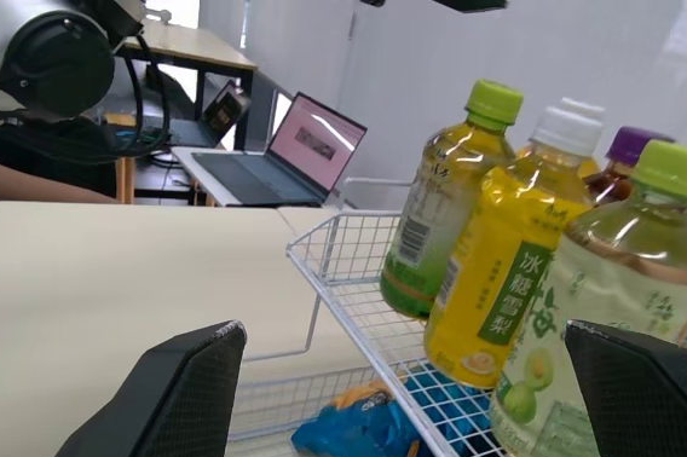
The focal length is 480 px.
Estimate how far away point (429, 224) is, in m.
0.286
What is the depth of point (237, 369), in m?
0.097
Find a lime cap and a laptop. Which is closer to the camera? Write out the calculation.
Lime cap: pixel (679, 169), depth ≈ 17.1 cm
Laptop: pixel (313, 145), depth ≈ 125.1 cm
Compare the depths: 17.1 < 125.1
Answer: lime cap
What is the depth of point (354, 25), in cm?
145.2
